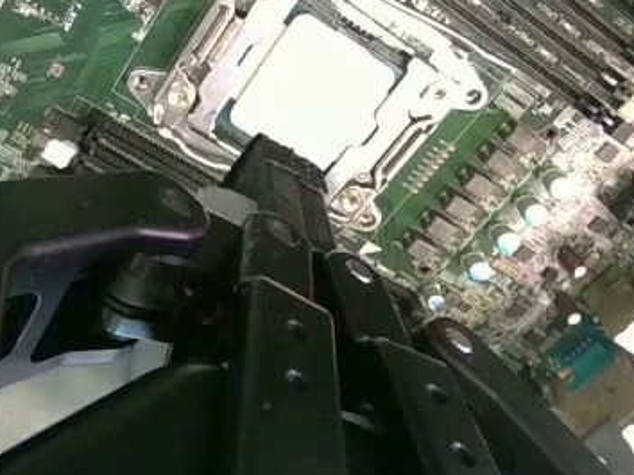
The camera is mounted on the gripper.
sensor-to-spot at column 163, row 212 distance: 0.110 metres.
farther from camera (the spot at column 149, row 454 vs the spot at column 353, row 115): The spot at column 353, row 115.
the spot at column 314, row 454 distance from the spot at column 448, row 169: 0.194 metres.
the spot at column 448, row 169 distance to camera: 0.258 metres.
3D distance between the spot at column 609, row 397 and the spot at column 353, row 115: 0.153 metres.
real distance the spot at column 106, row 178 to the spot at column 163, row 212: 0.010 metres.
